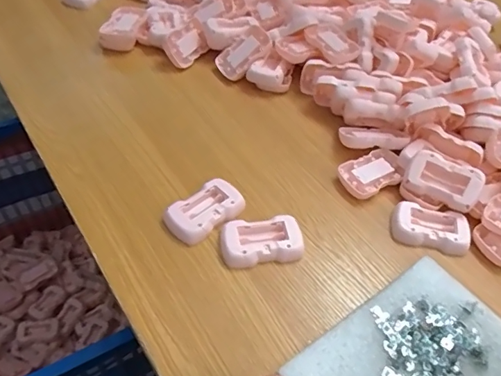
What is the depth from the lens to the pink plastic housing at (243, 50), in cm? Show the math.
Edge pixels: (222, 74), (266, 32)
Real size across the line of sight ≈ 9.3 cm
Size in pixels = sqrt((266 - 222)^2 + (74 - 32)^2) = 61 px
Focal length ≈ 450 px
Distance = focal length * real size / size in pixels = 450 * 9.3 / 61 = 68.6 cm
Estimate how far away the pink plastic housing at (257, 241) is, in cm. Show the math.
Edge pixels: (220, 246), (303, 237)
Real size across the line of sight ≈ 8.9 cm
Size in pixels = sqrt((303 - 220)^2 + (246 - 237)^2) = 83 px
Distance = focal length * real size / size in pixels = 450 * 8.9 / 83 = 48.3 cm
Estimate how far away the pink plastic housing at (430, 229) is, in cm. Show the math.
Edge pixels: (390, 219), (471, 237)
Real size across the line of sight ≈ 9.5 cm
Size in pixels = sqrt((471 - 390)^2 + (237 - 219)^2) = 83 px
Distance = focal length * real size / size in pixels = 450 * 9.5 / 83 = 51.5 cm
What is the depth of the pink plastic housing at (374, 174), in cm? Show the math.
Edge pixels: (340, 181), (398, 157)
Real size across the line of sight ≈ 7.9 cm
Size in pixels = sqrt((398 - 340)^2 + (181 - 157)^2) = 63 px
Distance = focal length * real size / size in pixels = 450 * 7.9 / 63 = 56.4 cm
